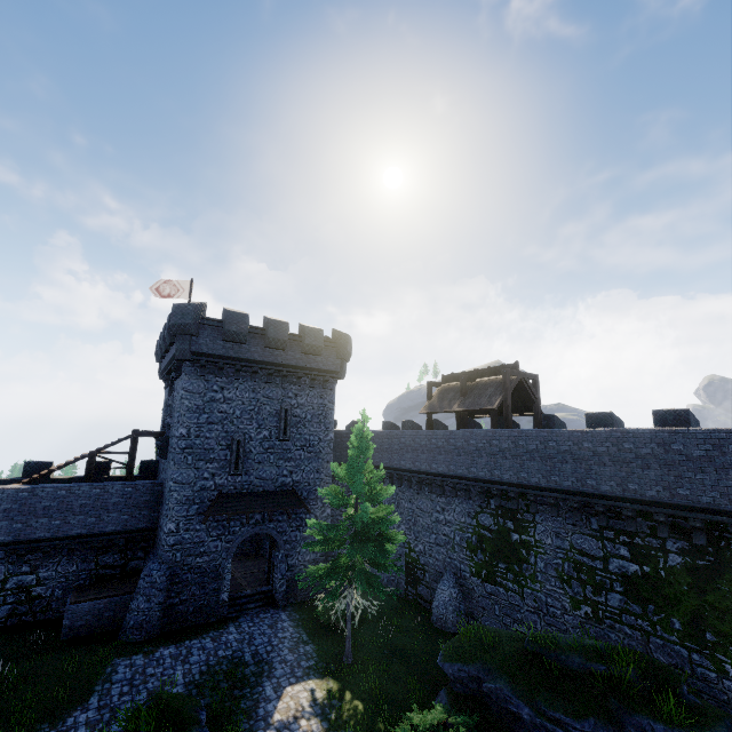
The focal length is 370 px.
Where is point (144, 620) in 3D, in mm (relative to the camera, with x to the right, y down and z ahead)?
(-10601, 12190, 17531)

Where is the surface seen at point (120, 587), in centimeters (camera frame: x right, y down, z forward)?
(-1311, 1183, 1956)

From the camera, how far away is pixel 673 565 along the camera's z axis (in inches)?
506

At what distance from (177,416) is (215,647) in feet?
37.2

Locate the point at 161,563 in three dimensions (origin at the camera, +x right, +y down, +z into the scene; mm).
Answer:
(-10598, 10242, 19000)

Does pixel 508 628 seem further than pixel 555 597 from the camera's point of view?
Yes

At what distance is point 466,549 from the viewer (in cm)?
2020

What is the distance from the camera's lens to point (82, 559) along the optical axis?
19891mm

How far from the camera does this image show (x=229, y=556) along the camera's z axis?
811 inches

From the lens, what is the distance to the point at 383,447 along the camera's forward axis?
2677 cm

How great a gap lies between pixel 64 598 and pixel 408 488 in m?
19.9

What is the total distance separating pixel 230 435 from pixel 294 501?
18.8ft

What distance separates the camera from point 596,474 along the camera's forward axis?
14.8 meters

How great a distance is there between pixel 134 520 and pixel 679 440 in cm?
2635

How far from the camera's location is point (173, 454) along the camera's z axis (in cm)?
2016

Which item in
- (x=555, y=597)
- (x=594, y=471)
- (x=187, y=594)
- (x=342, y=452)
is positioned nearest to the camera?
(x=594, y=471)

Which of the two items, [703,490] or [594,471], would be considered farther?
[594,471]

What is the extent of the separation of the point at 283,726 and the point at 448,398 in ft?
55.5

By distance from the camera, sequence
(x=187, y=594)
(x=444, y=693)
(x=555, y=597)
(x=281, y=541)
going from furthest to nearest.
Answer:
(x=281, y=541) → (x=187, y=594) → (x=555, y=597) → (x=444, y=693)

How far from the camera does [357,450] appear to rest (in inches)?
676

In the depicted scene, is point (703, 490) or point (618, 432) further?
point (618, 432)

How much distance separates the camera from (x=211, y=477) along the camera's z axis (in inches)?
816

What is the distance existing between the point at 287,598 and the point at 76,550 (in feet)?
38.9
